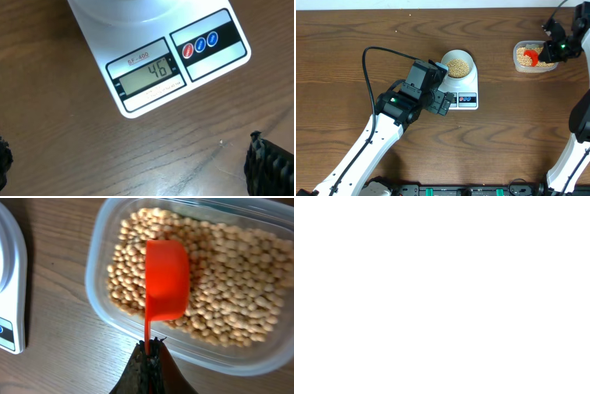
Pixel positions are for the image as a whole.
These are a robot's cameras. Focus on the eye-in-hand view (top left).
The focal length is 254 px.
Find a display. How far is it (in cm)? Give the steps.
Location: (147, 70)
Endpoints: (122, 87), (168, 65)
Size in pixels = √((168 - 122)² + (87 - 65)²) = 51 px
Physical size ≈ 5.1 cm
Distance from the camera = focal length · physical size / size in pixels = 254 · 5.1 / 51 = 25.4 cm
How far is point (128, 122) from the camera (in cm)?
27.0
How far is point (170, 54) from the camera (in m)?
0.26
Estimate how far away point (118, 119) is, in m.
0.27
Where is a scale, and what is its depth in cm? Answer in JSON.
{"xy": [104, 40], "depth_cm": 25.7}
